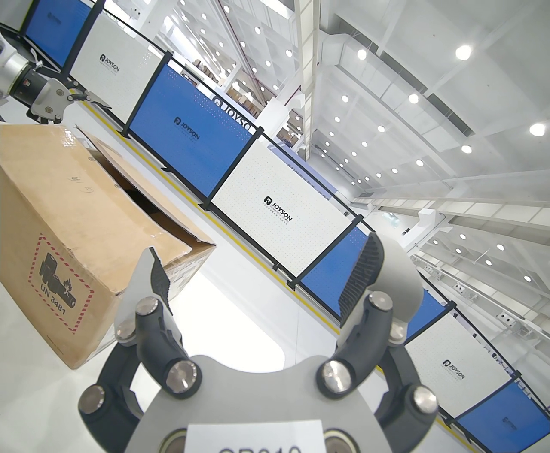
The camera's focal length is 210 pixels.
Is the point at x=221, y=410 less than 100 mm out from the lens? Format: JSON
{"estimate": true}
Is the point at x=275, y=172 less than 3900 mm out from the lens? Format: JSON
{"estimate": true}
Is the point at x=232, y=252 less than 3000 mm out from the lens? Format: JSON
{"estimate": true}
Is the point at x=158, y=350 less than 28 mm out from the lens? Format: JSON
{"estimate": false}
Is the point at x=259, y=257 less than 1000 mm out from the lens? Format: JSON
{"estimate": false}
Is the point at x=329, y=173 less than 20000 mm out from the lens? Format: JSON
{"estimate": true}
